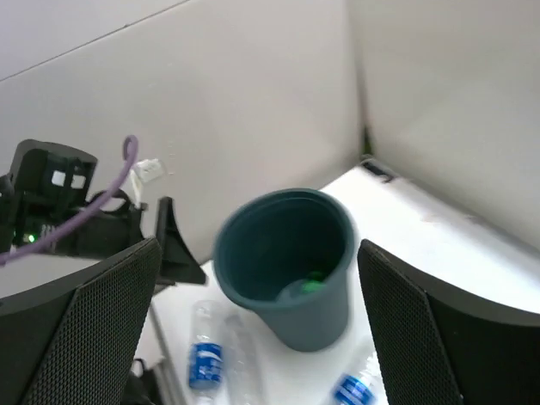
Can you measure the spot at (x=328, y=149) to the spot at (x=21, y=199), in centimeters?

approx. 74.6 cm

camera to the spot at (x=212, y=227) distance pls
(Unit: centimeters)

approx. 88.5 cm

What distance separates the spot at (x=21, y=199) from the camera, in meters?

approx. 0.328 m

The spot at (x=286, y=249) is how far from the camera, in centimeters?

approx. 67.7 cm

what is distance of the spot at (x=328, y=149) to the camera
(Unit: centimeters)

approx. 93.7 cm

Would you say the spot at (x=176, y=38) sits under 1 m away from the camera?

yep

